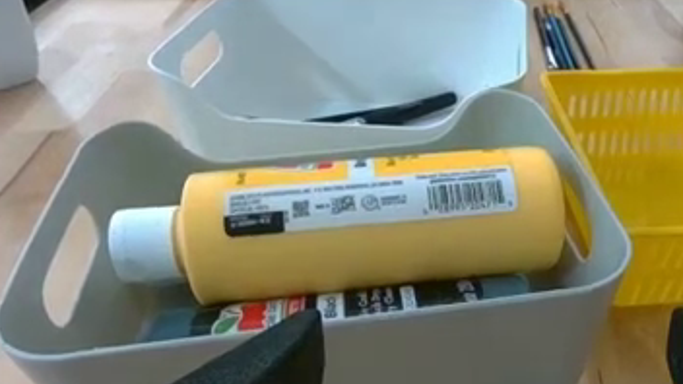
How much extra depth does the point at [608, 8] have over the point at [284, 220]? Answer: Estimated 371 millimetres.
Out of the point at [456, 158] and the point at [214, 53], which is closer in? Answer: The point at [456, 158], by the look of it.
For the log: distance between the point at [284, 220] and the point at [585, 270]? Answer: Close to 110 millimetres.
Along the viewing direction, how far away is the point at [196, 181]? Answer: Maybe 238 millimetres.
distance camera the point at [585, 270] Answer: It's about 219 millimetres away.
